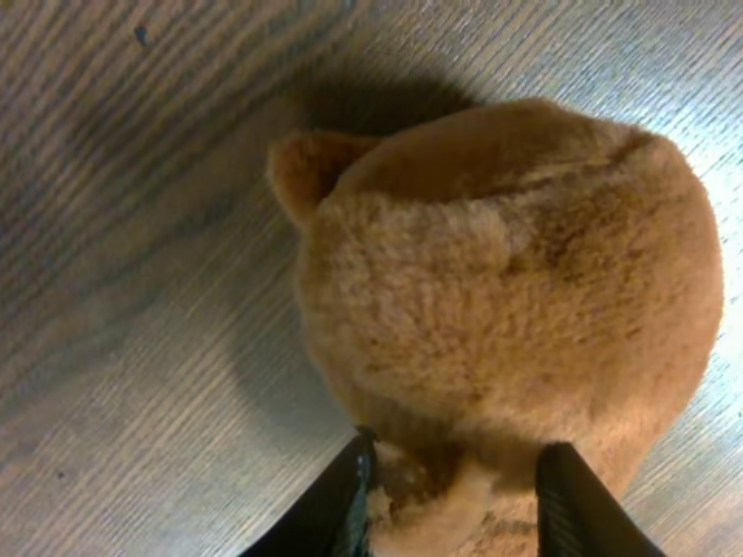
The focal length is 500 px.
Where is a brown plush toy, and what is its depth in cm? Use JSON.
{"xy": [511, 271], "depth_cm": 8.7}
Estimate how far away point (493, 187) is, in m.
0.088
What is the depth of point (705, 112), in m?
0.146
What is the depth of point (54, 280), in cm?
13.1
